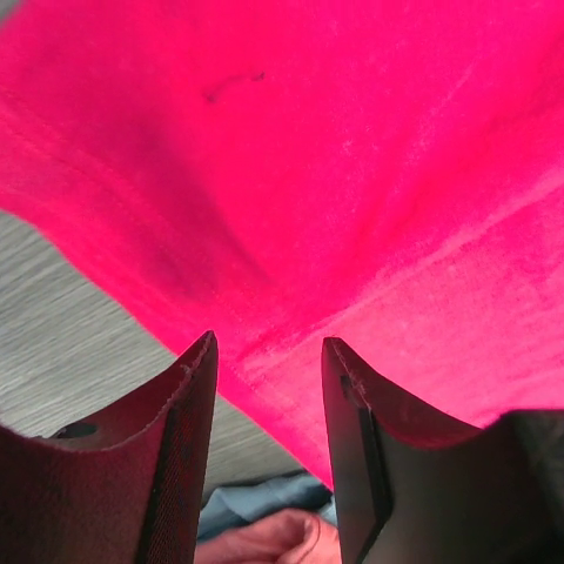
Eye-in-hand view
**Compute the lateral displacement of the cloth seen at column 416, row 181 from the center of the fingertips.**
right by 4.4cm

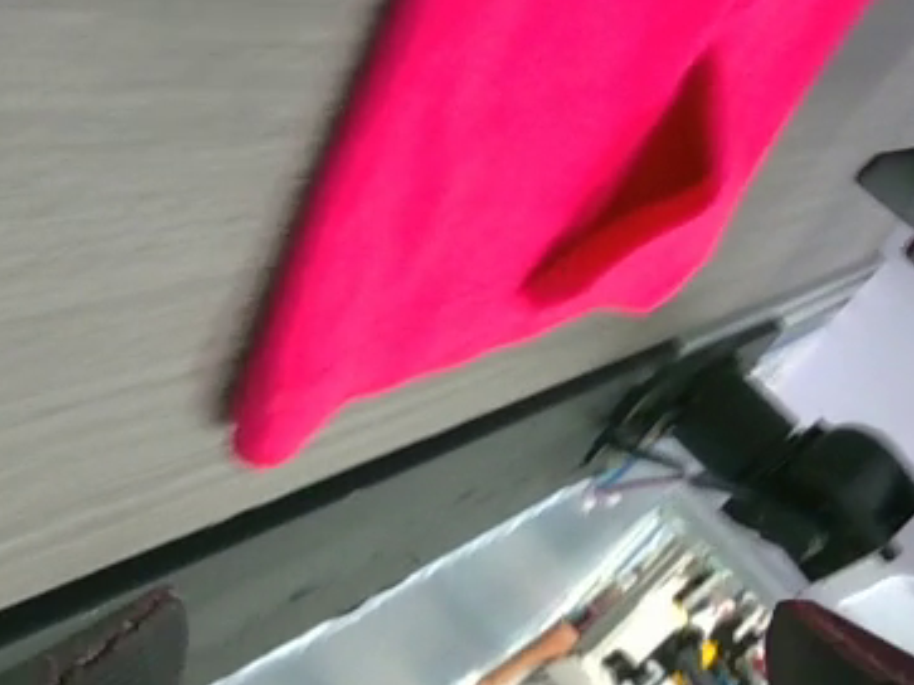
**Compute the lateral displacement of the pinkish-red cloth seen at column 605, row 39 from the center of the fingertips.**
right by 2.8cm

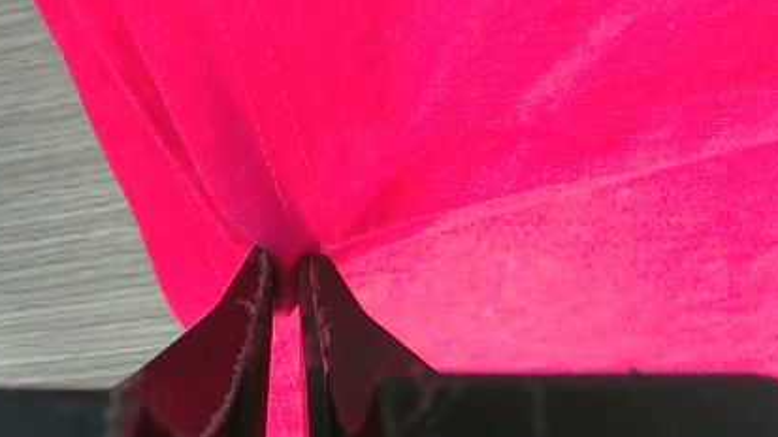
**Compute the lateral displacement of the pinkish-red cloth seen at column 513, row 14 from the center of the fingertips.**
right by 4.0cm

